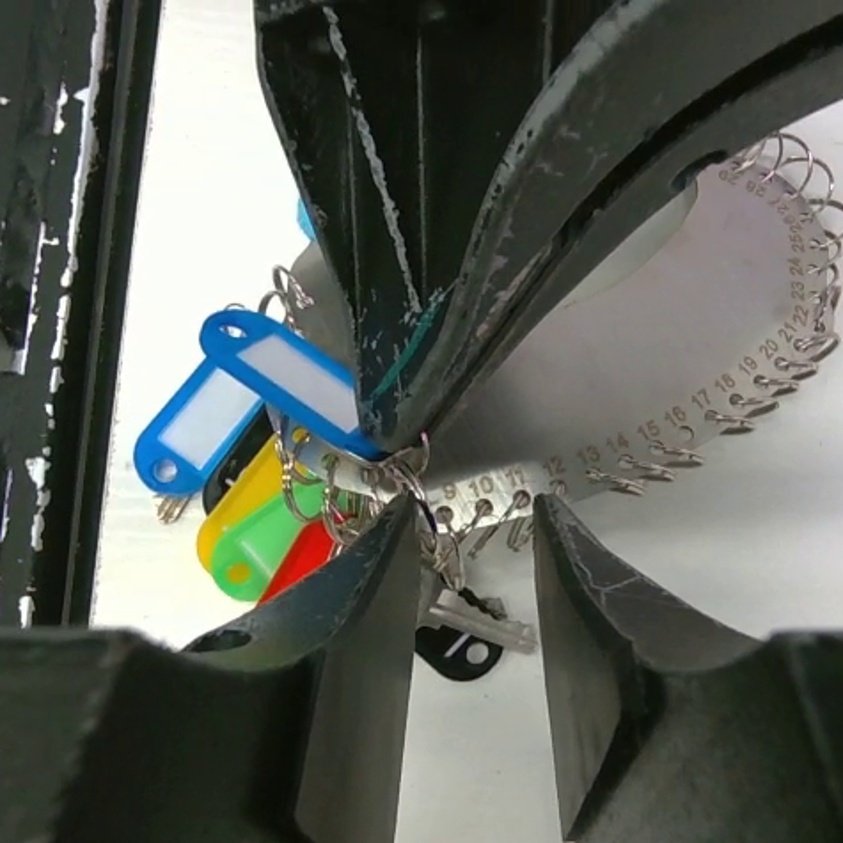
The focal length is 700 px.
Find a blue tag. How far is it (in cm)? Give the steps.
Position in the image: (279, 364)
Edge pixels: (208, 319), (357, 420)
Span in pixels = sqrt((357 - 208)^2 + (420 - 319)^2) = 180 px
Physical span ≈ 3.4 cm
Depth = focal length * physical span / span in pixels = 700 * 3.4 / 180 = 13.2 cm
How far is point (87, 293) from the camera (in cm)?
19.2
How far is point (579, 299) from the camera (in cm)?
20.9
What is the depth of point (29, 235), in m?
0.191
